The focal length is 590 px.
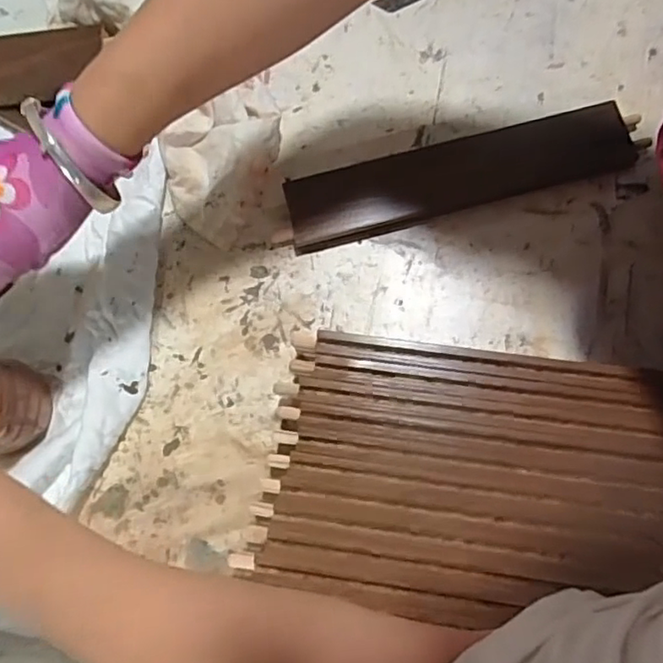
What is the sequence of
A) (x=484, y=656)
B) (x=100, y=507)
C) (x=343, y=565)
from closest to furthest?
(x=484, y=656) → (x=343, y=565) → (x=100, y=507)

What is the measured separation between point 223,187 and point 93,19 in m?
0.169

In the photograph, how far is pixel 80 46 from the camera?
45.7cm

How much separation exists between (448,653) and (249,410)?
22.4cm

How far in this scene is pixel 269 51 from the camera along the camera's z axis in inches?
11.87

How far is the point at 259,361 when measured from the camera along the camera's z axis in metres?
0.431

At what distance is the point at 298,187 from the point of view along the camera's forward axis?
44.3 centimetres

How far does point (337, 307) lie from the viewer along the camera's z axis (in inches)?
17.25

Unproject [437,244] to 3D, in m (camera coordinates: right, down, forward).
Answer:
(0.080, -0.065, 0.443)

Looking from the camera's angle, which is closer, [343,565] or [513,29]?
[343,565]

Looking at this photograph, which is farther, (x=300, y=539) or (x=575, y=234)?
(x=575, y=234)

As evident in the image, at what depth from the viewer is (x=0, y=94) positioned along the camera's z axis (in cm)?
46.2

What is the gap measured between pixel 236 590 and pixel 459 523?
0.508 ft

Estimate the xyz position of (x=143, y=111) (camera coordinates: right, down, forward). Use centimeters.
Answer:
(-9.1, -10.7, 28.7)

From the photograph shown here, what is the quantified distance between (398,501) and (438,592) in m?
0.055

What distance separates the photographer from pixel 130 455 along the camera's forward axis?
0.423m

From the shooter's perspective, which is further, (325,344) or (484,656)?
(325,344)

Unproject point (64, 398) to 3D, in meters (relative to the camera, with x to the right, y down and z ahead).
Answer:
(-0.190, 0.047, 0.426)

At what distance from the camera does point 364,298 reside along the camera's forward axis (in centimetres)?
43.9

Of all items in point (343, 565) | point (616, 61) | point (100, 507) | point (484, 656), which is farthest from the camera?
point (616, 61)

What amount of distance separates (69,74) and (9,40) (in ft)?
0.183

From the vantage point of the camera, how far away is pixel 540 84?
0.469 meters

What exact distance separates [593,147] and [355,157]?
18.1 cm
